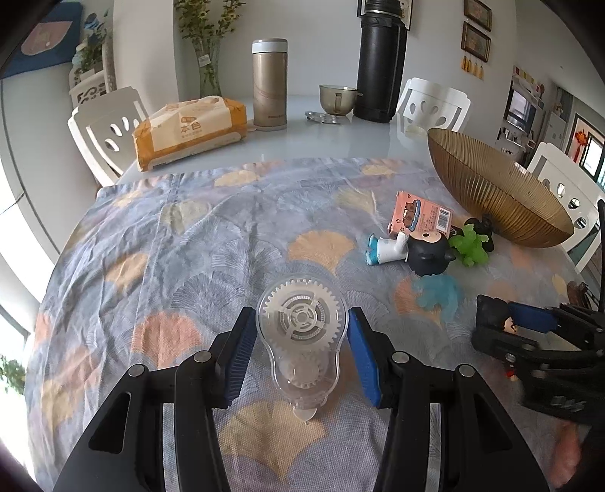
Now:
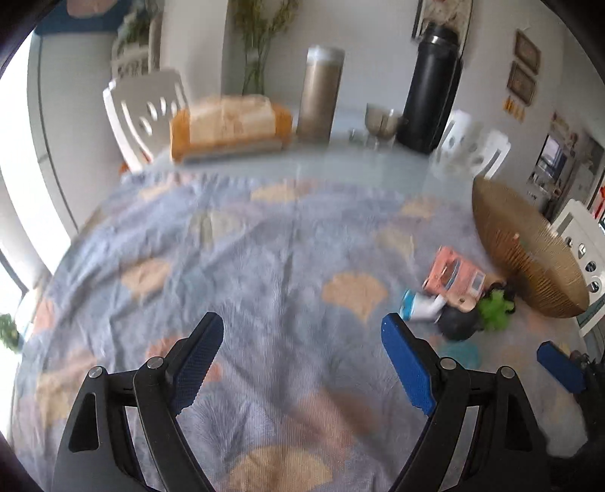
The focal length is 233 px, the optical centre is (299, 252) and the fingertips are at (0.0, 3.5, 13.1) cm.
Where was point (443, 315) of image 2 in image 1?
[410, 252]
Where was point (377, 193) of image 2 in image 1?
[335, 161]
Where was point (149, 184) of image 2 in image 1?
[122, 193]
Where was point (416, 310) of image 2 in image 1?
[382, 252]
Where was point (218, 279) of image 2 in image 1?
[191, 257]
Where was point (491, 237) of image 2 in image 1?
[455, 180]
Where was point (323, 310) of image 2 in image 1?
[291, 267]
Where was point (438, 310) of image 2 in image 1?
[402, 246]
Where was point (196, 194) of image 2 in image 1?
[165, 191]
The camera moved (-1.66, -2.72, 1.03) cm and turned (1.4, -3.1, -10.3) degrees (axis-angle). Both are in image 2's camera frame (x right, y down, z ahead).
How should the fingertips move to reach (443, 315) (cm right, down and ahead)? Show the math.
Same point in image 1: (410, 252)
Lens distortion: too large to triangulate
Depth ≈ 14.4 cm
Right of the camera ≈ 10.6 cm
Down from the camera ≈ 4.7 cm
Offset = (right, down, depth) − fingertips = (10.6, 4.7, 14.4) − (0.0, 3.5, 13.1) = (10.6, 1.2, 1.3) cm
Between the fingers? no
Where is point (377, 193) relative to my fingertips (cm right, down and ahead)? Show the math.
Same point in image 1: (335, 161)
Lens distortion: small
With the camera's turn undone = (335, 161) rotated by (-1.4, 3.1, 10.3) degrees = (363, 175)
Parallax in y = 175 − 193 = -18 px
Pixels from centre = 175 − 252 = -77 px
Depth = (focal length × move down − pixels from centre × move ahead) ÷ parallax = (233 × (-2.72) − (-77) × 1.03) ÷ (-18) = (-633.76 − (-79.31)) ÷ (-18) = -554.45 ÷ (-18) = 30.8 cm
Right of the camera ≈ 10.9 cm
Down from the camera ≈ -8.4 cm
Offset = (right, down, depth) − fingertips = (10.9, -8.4, 30.8) − (0.0, 3.5, 13.1) = (10.9, -11.9, 17.7) cm
Between the fingers? no
